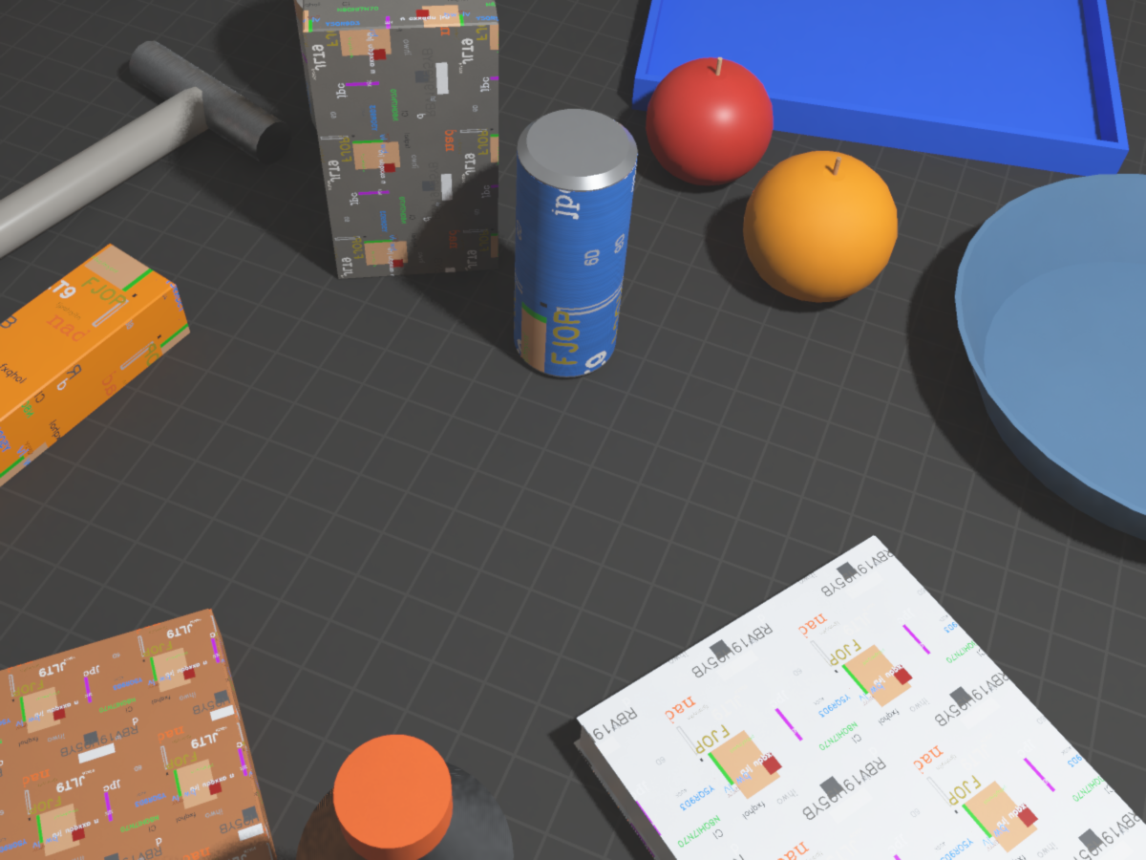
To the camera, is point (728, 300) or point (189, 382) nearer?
point (189, 382)

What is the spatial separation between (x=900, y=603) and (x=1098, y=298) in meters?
0.255

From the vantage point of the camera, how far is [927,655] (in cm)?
52.6

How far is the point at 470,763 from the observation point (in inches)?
20.27

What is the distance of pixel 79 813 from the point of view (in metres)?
0.469

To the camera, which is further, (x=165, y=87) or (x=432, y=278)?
(x=165, y=87)

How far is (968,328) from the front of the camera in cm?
62.8

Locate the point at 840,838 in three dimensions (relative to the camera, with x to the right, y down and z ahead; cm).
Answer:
(10.2, 15.6, 47.7)

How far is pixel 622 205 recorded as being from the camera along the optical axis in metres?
0.555

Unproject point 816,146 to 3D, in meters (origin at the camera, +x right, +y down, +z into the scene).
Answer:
(0.147, -0.172, 0.759)

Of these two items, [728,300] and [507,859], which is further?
[728,300]

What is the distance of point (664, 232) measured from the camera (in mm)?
708

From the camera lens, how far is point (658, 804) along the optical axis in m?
0.482

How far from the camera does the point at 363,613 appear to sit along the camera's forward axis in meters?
0.554

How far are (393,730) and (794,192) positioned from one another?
32.7cm

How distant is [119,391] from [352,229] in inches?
5.58

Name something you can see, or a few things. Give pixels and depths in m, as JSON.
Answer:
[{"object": "can", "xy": [571, 239], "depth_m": 0.558}]

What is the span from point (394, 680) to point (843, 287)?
0.989ft
